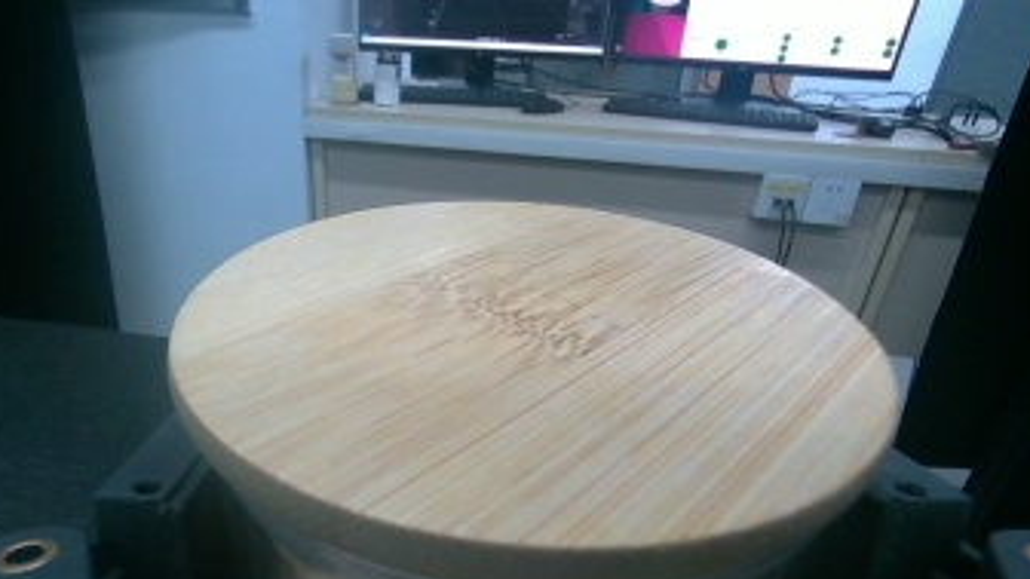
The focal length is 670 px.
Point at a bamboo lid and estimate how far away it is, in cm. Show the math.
Pixel: (528, 396)
Edge pixels: (176, 396), (896, 396)
Apparent size = 896 - 176 = 720 px
Real size ≈ 6.9 cm
Depth = focal length × real size / apparent size = 670 × 6.9 / 720 = 6.4 cm
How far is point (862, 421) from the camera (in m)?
0.061
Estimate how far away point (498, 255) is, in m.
0.090
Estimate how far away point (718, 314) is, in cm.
7.7
